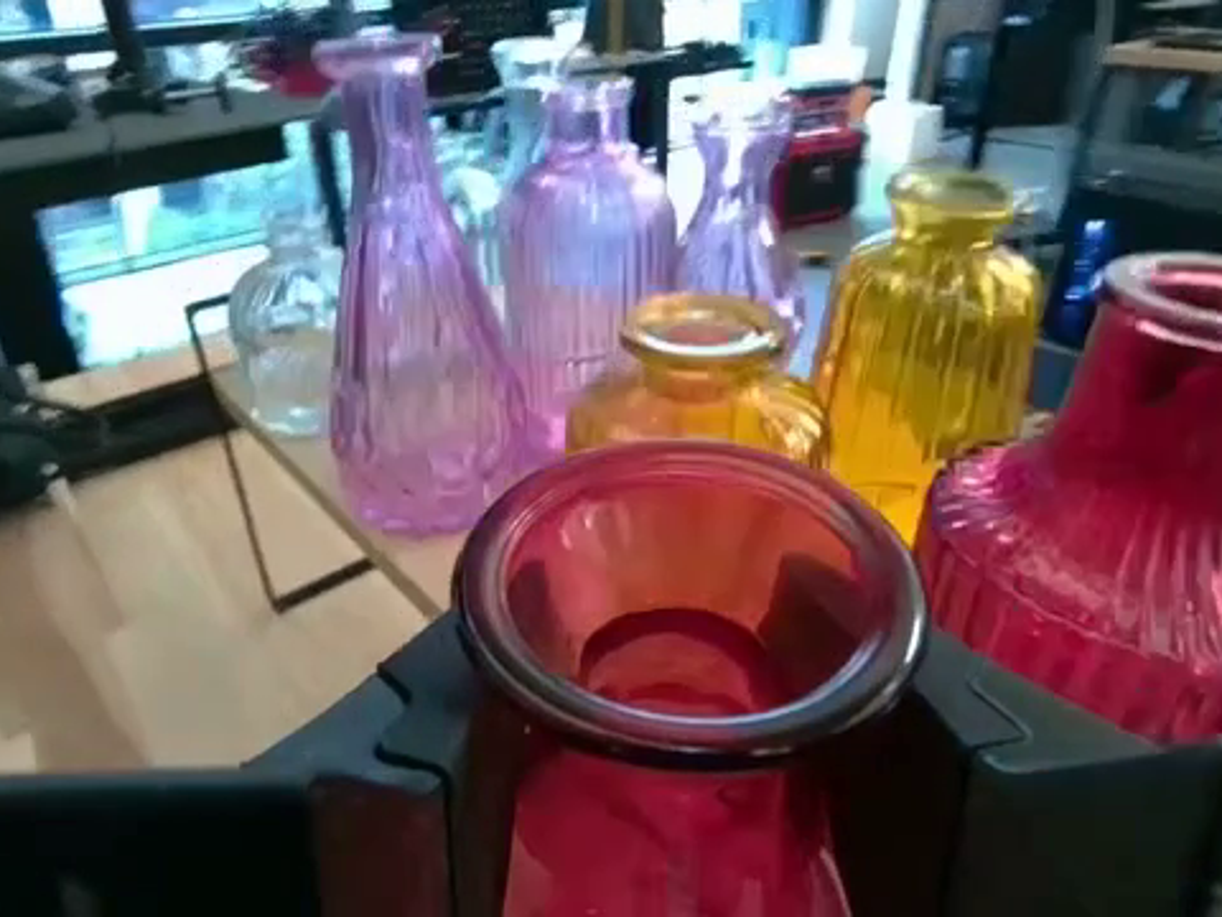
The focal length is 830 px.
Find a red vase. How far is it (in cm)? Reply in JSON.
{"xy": [686, 589], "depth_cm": 9.6}
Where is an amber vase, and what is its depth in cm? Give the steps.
Location: (935, 304)
Edges: (826, 336), (1027, 371)
Apparent size = √((1027 - 826)² + (371 - 336)²) = 204 px
Actual size ≈ 5.2 cm
Distance from the camera = focal length × actual size / apparent size = 830 × 5.2 / 204 = 21.2 cm
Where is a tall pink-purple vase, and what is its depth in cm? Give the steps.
Location: (584, 217)
Edges: (502, 269), (672, 260)
Apparent size = √((672 - 502)² + (269 - 260)²) = 170 px
Actual size ≈ 5.9 cm
Distance from the camera = focal length × actual size / apparent size = 830 × 5.9 / 170 = 28.8 cm
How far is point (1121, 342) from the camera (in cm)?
11.3
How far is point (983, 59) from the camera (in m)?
3.341
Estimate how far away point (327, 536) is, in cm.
51.7
